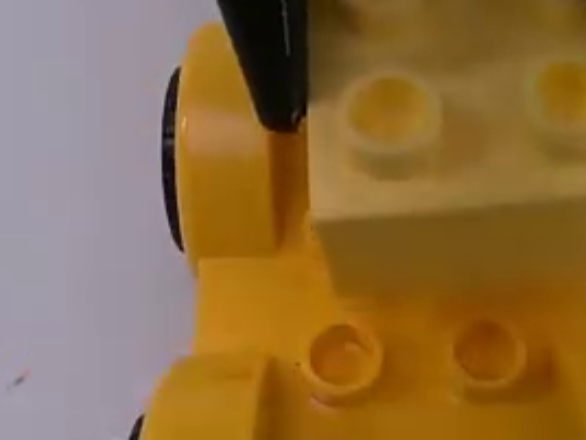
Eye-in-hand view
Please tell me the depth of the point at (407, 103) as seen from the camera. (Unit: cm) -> That's 8.3 centimetres.
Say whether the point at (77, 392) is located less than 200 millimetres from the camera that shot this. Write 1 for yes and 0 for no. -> 1
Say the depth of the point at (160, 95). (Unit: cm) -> I'd estimate 14.6 centimetres.
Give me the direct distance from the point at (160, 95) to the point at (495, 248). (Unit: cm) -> That's roughly 7.5 centimetres.
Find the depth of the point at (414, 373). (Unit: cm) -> I'd estimate 9.6 centimetres.
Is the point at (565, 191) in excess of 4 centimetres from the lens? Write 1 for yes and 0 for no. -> 1
